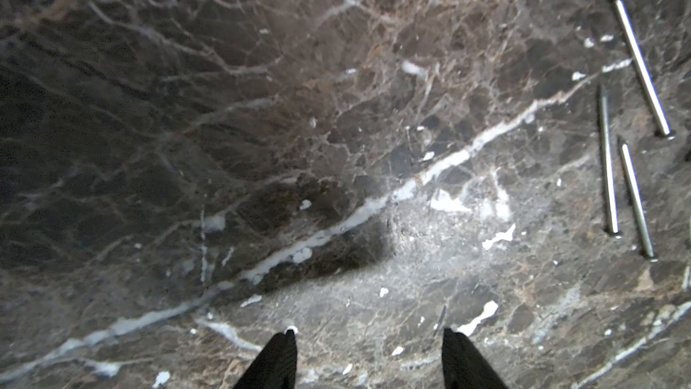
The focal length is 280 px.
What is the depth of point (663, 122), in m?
0.135
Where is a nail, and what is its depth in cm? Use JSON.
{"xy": [665, 132], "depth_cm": 13.7}
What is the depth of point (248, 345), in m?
0.121
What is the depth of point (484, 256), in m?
0.137
